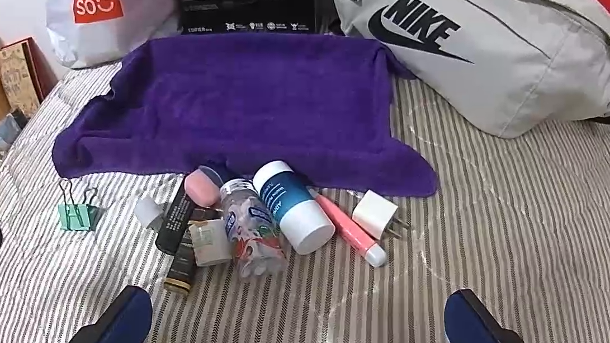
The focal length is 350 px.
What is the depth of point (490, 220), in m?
0.280
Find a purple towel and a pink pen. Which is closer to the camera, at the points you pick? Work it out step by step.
Purple towel: at (243, 102), depth ≈ 38.0 cm
Pink pen: at (349, 230), depth ≈ 26.7 cm
Compare the depths: 26.7 < 38.0
Answer: pink pen
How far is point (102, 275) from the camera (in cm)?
26.4
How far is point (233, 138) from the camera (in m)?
0.346
